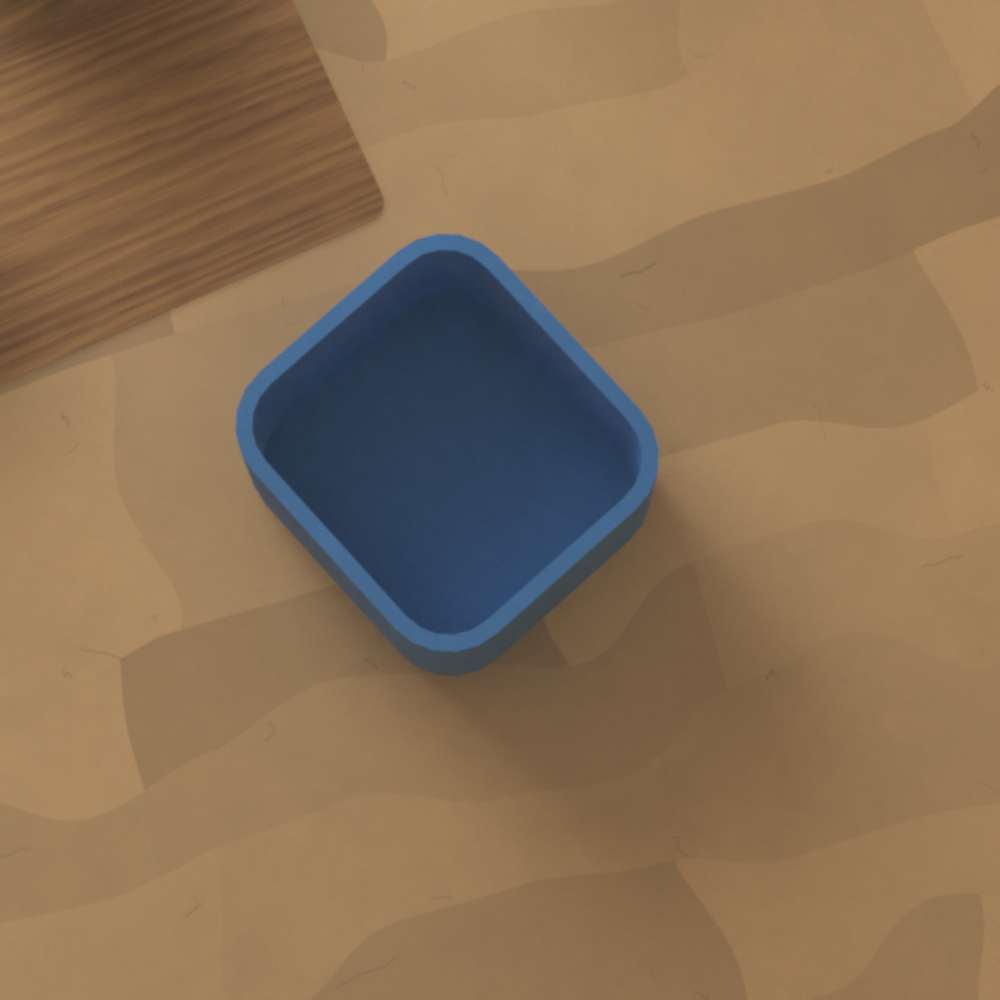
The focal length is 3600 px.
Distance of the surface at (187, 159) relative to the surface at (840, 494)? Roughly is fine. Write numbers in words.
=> one foot
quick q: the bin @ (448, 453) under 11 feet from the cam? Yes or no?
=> yes
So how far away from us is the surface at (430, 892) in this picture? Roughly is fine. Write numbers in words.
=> five feet
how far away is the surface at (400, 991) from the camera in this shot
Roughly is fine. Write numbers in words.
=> five feet
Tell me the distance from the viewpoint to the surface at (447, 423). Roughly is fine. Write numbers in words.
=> five feet
